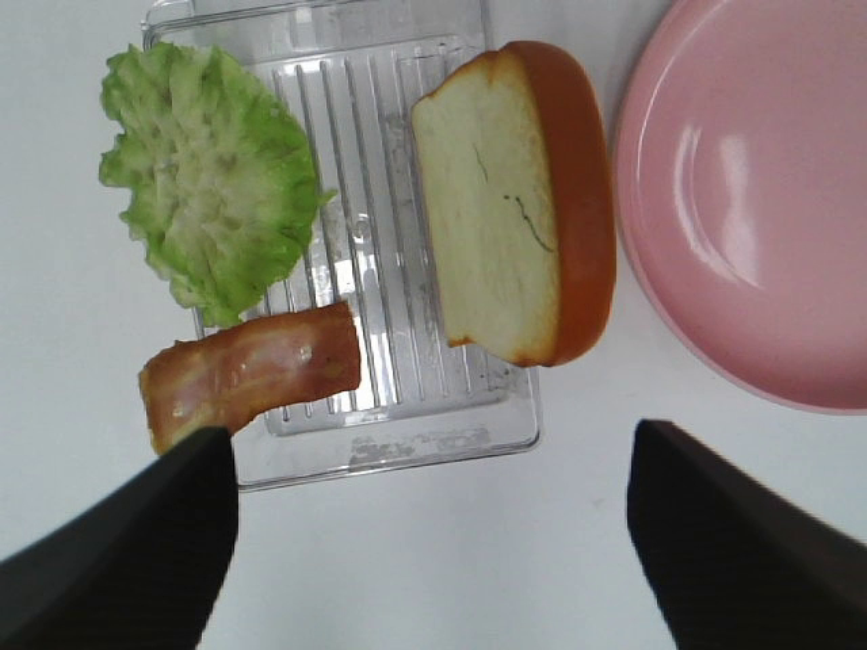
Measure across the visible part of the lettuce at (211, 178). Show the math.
True size ≈ 11.4 cm
Endpoints: (116, 55), (287, 276)
Apparent size = √((287 - 116)² + (276 - 55)²) = 279 px
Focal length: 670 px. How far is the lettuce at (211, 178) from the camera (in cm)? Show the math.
Depth = focal length · true size / apparent size = 670 · 11.4 / 279 = 27.4 cm
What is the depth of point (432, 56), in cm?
30.4
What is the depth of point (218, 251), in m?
0.280
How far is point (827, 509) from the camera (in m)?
0.325
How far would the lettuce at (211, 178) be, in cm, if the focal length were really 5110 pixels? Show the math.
Depth = focal length · true size / apparent size = 5110 · 11.4 / 279 = 208.8 cm
